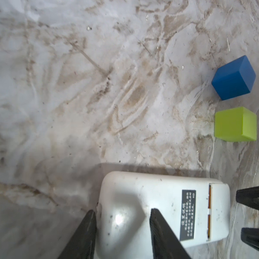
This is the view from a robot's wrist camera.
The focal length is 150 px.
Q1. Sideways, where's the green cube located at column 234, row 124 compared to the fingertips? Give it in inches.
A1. Around 4.9 in to the right.

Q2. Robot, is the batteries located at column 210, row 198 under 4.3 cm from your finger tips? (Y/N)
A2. N

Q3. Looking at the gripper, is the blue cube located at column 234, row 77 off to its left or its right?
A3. The blue cube located at column 234, row 77? right.

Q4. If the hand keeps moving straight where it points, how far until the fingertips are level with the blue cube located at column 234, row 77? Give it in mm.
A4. The blue cube located at column 234, row 77: 109 mm.

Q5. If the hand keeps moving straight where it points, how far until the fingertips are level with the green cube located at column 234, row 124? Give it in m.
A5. Estimated 0.084 m.

